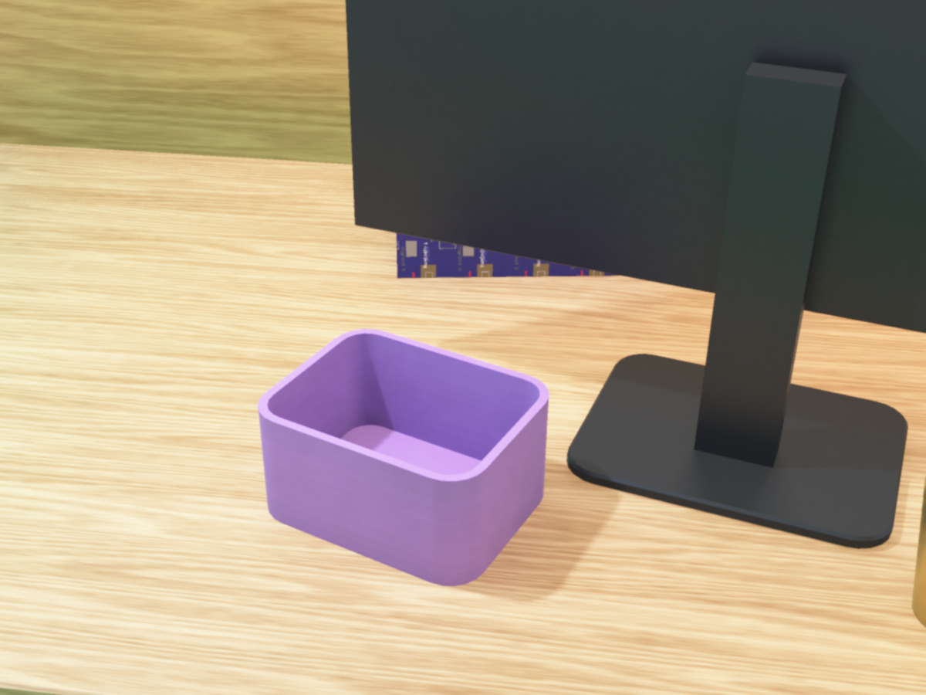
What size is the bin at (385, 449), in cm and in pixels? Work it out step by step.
True size: about 19.4 cm
Opposite edges: (259, 411), (541, 497)
Apparent size = sqrt((541 - 259)^2 + (497 - 411)^2) = 295 px
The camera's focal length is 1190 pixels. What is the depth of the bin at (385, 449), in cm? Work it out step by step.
Distance = focal length * true size / apparent size = 1190 * 19.4 / 295 = 78.3 cm
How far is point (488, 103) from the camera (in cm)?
79.8
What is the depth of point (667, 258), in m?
0.803
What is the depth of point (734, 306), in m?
0.772
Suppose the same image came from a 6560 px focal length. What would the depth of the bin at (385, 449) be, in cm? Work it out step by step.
Distance = focal length * true size / apparent size = 6560 * 19.4 / 295 = 431.4 cm
